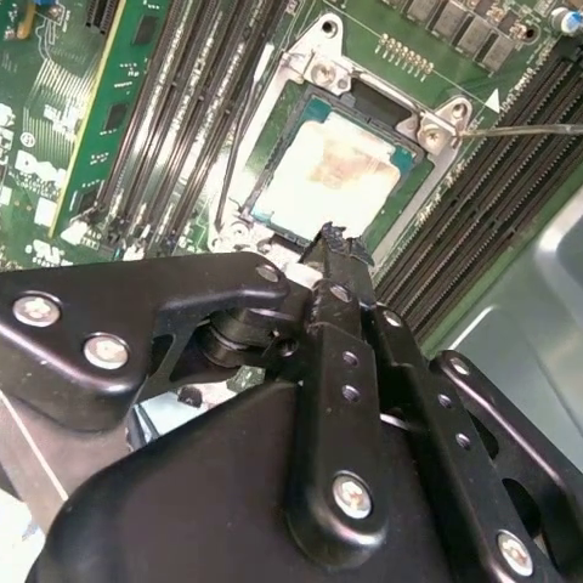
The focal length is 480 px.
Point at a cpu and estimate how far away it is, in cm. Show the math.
Position in the image: (334, 170)
Edges: (297, 235), (364, 130)
Apparent size = √((364 − 297)² + (235 − 130)²) = 125 px
Real size ≈ 4.9 cm
Distance = focal length × real size ÷ apparent size = 480 × 4.9 ÷ 125 = 18.8 cm
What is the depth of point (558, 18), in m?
0.158
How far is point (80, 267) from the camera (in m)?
0.082
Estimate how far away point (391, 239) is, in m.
0.206
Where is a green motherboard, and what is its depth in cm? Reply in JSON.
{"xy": [38, 115], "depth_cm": 17.8}
